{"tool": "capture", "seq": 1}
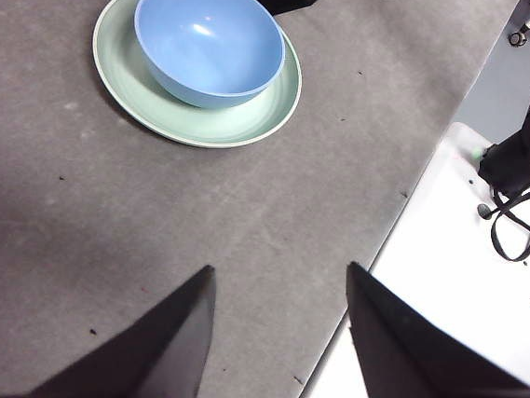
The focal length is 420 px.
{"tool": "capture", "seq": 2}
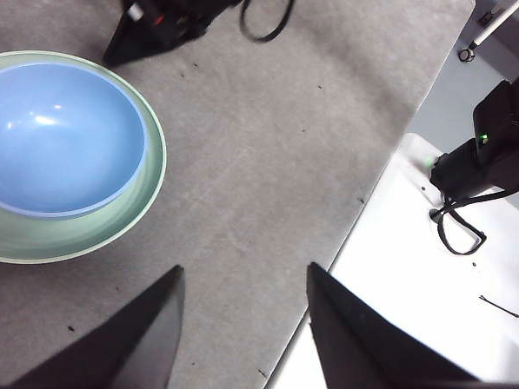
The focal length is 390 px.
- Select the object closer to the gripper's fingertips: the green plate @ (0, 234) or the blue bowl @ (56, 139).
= green plate
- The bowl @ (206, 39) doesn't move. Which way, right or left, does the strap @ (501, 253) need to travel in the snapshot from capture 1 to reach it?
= left
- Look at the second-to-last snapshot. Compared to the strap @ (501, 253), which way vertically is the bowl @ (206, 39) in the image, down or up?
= up
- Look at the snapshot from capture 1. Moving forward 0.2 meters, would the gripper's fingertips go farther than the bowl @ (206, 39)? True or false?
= false
